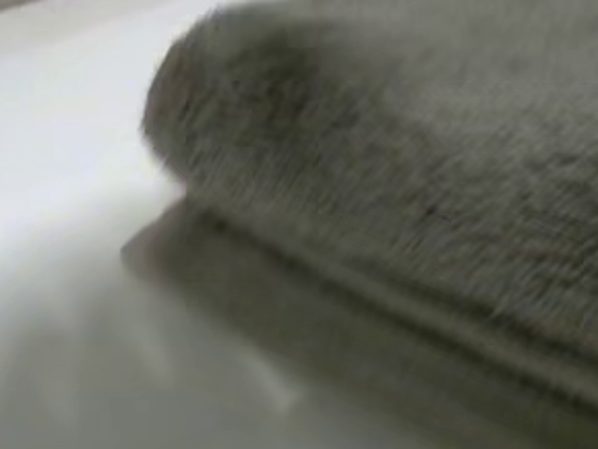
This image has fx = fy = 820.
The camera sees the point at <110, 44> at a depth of 46.2 cm.
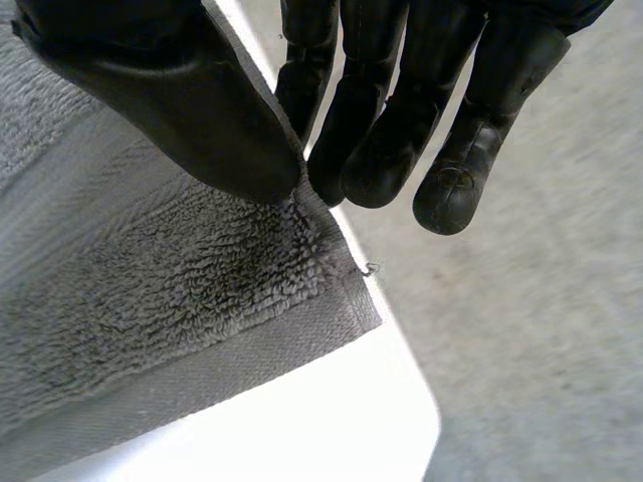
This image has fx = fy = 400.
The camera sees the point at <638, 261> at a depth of 53.8 cm.
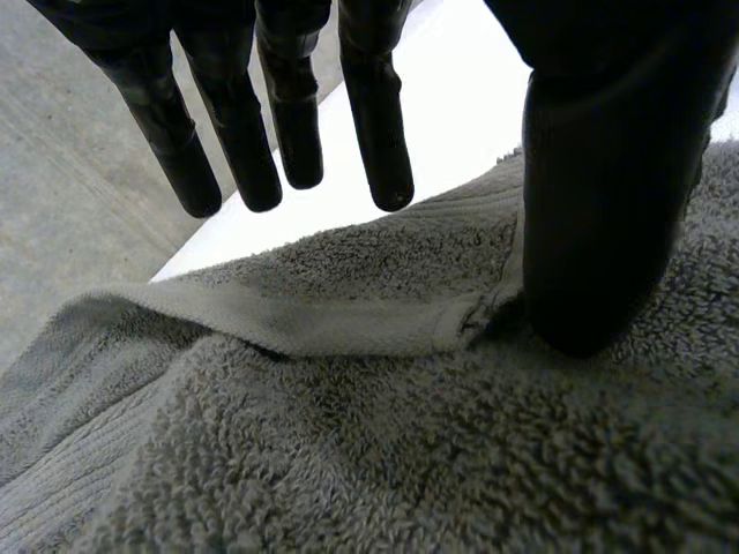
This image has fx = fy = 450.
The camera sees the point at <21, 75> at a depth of 49.3 cm.
